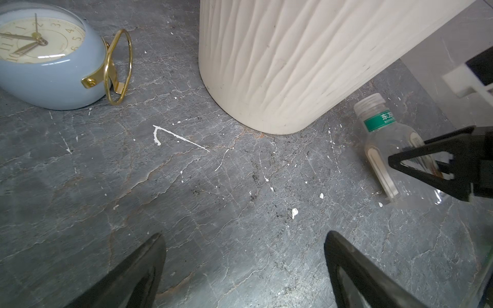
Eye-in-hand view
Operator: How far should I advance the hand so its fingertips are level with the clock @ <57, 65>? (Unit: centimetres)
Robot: Approx. 9.6 centimetres.
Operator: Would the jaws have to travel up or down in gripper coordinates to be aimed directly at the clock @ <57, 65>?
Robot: Up.
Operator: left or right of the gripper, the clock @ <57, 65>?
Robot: Left.
